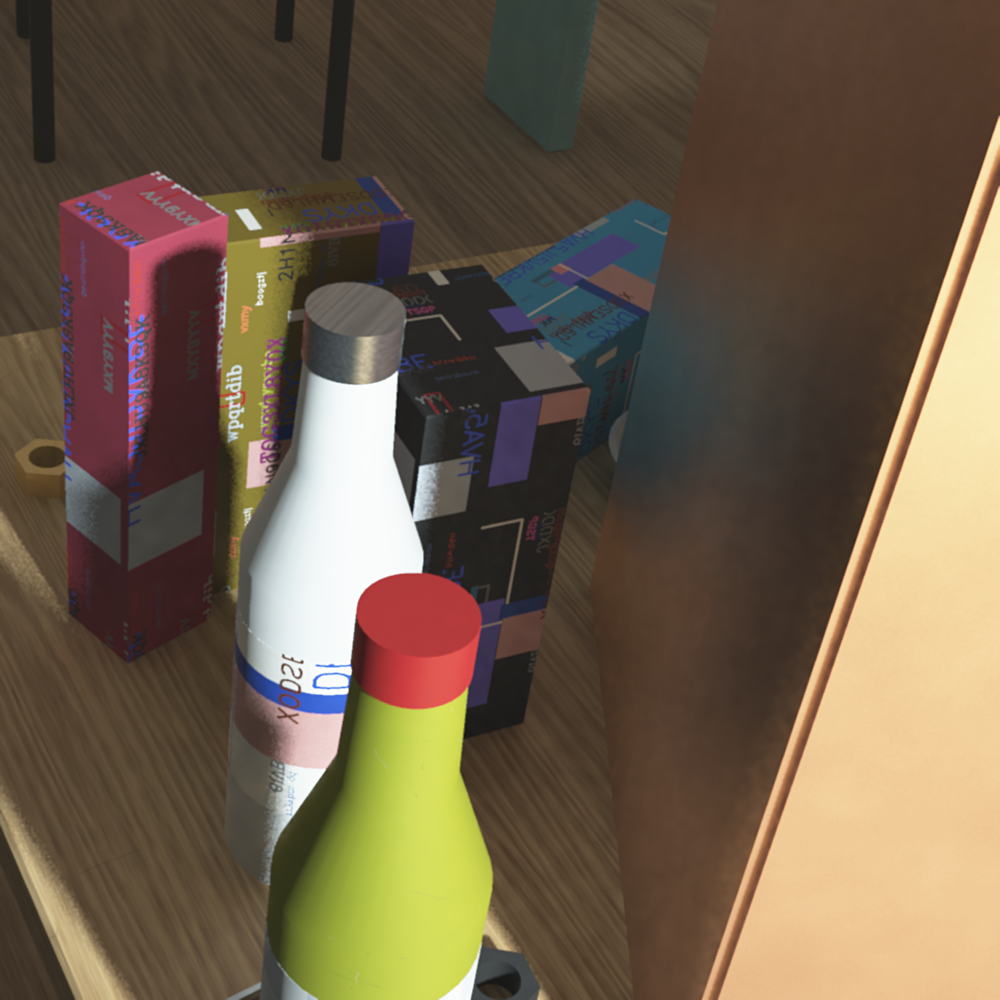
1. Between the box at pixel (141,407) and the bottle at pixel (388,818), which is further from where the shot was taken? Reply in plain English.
The box, it's more distant.
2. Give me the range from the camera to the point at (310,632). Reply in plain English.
The camera is 555 mm from the point at (310,632).
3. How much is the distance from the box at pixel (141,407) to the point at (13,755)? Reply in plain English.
It's about 145 mm.
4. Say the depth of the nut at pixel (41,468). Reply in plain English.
782 mm from the camera.
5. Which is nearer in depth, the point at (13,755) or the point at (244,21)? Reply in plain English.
Looks like the point at (13,755).
